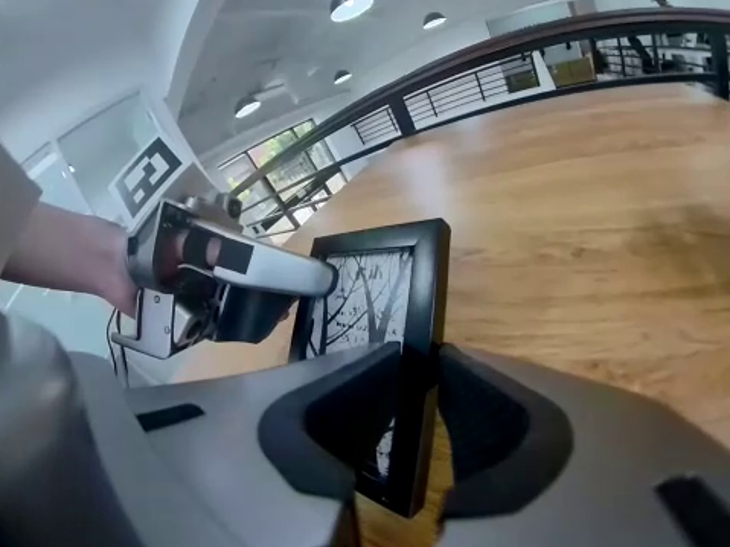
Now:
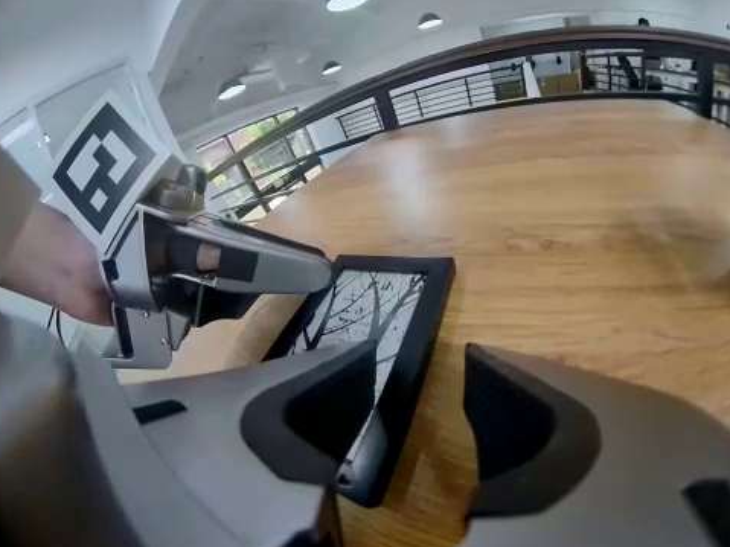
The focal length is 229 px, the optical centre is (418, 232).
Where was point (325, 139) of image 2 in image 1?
[344, 149]
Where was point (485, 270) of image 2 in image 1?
[518, 281]
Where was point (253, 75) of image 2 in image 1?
[267, 91]
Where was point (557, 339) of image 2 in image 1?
[589, 346]
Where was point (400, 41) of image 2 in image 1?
[406, 44]
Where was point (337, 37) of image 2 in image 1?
[344, 46]
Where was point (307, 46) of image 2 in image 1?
[315, 58]
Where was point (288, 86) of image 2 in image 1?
[302, 98]
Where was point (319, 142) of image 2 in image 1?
[338, 152]
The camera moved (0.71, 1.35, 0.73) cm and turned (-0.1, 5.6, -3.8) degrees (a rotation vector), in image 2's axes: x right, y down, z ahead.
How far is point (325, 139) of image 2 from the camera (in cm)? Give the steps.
Match in image 1: (344, 149)
Lens distortion: too large to triangulate
Depth ≈ 599.8 cm
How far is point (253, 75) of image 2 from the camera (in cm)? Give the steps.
Match in image 1: (267, 91)
Lens distortion: too large to triangulate
Depth ≈ 332.1 cm
